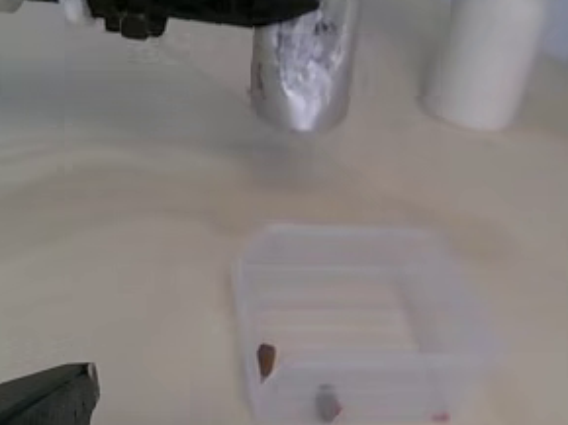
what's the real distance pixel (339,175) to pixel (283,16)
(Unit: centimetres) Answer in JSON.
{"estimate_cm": 18.3}

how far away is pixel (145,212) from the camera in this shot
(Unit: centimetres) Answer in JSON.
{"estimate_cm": 47.0}

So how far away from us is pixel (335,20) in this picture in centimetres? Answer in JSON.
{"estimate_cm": 39.7}

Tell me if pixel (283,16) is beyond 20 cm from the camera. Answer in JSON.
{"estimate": true}

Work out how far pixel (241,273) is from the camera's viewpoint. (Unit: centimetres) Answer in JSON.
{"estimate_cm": 42.2}

